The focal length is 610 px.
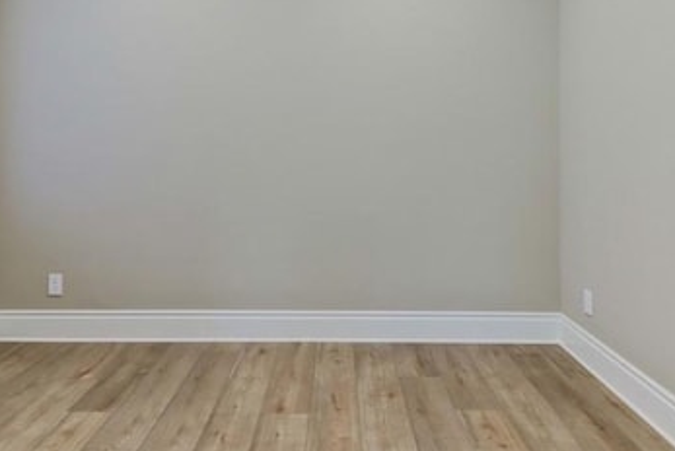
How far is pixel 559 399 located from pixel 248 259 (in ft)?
6.39

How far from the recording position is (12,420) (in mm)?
2880

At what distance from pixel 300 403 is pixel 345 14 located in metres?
2.24

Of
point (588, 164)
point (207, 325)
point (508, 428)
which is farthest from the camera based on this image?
point (207, 325)

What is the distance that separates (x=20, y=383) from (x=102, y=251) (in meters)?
0.90

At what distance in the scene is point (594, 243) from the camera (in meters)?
3.29

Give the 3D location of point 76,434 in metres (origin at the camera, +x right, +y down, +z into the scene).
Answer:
(-1.07, 0.85, 2.73)

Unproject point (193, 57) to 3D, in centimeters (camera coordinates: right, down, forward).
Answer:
(-89, -105, 375)

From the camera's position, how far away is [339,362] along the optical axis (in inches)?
139

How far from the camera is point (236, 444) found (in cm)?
261

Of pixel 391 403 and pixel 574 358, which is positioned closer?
pixel 391 403

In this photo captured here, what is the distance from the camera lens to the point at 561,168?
3.70 m

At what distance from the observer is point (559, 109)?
3.67m

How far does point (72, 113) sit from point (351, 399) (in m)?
2.41

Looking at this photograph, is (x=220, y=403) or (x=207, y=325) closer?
(x=220, y=403)

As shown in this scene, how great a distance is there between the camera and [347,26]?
3.68m

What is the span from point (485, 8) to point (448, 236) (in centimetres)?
143

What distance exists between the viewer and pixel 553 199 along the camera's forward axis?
375 cm

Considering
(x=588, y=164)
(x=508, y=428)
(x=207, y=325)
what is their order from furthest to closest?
1. (x=207, y=325)
2. (x=588, y=164)
3. (x=508, y=428)

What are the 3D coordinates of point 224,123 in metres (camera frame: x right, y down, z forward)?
(-0.69, -0.64, 3.79)

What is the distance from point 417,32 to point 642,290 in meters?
1.96

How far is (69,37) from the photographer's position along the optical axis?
3.77m

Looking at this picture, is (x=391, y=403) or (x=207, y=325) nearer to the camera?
(x=391, y=403)
